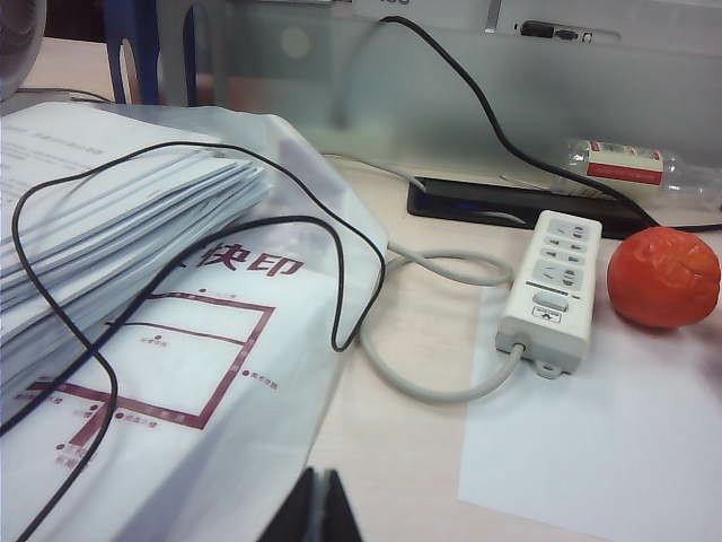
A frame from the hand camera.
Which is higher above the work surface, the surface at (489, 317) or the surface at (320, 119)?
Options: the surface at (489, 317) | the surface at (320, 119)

the surface at (320, 119)

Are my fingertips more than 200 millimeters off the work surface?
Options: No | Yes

No

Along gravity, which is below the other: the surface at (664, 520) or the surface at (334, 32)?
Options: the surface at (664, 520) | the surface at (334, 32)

the surface at (664, 520)

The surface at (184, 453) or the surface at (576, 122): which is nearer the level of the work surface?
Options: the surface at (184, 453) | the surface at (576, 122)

the surface at (184, 453)

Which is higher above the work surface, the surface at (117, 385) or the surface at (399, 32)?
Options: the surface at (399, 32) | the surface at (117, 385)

the surface at (399, 32)

